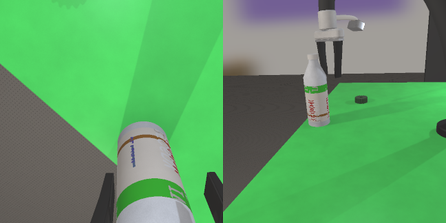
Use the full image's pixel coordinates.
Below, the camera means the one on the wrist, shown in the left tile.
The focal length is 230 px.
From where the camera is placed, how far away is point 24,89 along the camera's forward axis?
1.156 metres

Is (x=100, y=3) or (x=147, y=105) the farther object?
(x=147, y=105)

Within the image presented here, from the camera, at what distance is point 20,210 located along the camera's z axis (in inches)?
60.11

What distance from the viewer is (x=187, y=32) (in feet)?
0.791

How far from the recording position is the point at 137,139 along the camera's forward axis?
0.842 ft

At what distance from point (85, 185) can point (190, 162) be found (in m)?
1.198

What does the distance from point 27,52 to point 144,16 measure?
0.430 ft

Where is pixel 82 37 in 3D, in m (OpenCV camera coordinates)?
(-0.030, -0.079, 0.248)

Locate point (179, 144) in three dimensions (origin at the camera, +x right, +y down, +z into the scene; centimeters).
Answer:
(9.0, 4.4, 30.5)

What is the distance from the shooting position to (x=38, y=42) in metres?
0.252

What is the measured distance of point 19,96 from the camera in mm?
1174

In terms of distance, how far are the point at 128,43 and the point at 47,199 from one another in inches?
56.79

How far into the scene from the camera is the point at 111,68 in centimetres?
26.2

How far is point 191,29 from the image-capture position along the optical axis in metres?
0.240

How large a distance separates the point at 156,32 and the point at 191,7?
0.042m
